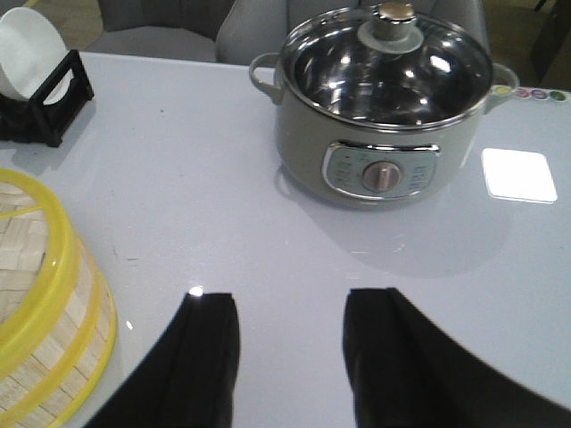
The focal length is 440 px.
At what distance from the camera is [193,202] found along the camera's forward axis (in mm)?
551

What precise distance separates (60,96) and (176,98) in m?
0.161

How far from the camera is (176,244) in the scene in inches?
20.03

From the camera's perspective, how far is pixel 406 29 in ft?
1.529

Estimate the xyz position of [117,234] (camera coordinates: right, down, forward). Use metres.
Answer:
(-0.193, 0.036, 0.516)

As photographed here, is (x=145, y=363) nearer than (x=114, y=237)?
Yes

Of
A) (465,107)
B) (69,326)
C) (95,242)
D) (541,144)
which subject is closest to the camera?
(69,326)

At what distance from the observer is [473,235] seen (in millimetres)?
525

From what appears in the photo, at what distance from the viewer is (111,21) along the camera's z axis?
1.371 meters

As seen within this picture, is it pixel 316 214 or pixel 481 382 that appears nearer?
pixel 481 382

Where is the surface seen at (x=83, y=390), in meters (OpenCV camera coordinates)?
(-0.173, 0.162, 0.385)

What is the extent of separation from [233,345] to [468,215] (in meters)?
0.509

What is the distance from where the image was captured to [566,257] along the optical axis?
1.668ft

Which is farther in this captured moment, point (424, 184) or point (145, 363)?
point (424, 184)

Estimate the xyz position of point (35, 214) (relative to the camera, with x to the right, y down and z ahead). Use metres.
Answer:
(-0.198, 0.008, 0.355)

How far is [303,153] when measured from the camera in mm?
499

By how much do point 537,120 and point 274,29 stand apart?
1.569 ft

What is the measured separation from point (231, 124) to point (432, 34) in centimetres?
29.5

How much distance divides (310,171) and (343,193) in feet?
0.154

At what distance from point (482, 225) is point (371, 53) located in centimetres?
24.6

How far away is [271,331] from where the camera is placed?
17.40 inches

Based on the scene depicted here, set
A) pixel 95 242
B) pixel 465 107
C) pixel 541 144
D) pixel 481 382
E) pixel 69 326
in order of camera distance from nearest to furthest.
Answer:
1. pixel 481 382
2. pixel 69 326
3. pixel 465 107
4. pixel 95 242
5. pixel 541 144

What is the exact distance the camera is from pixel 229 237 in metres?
0.517
